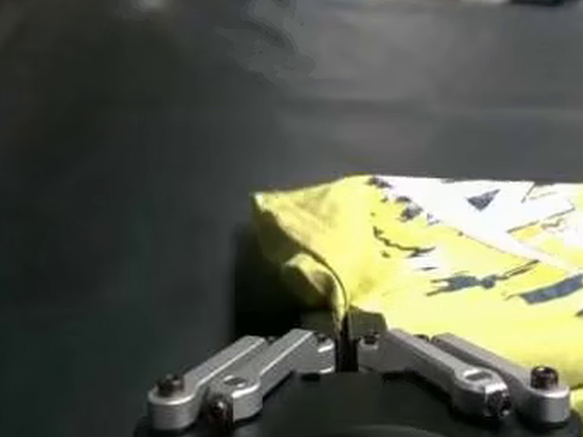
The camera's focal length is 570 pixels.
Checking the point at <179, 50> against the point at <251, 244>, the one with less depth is the point at <251, 244>.
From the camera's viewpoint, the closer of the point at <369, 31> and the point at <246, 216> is the point at <246, 216>.
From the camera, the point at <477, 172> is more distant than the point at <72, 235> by 6.4 cm.
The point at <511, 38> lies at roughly 52.0 cm from the camera.
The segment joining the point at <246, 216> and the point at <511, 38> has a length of 34.8 cm.
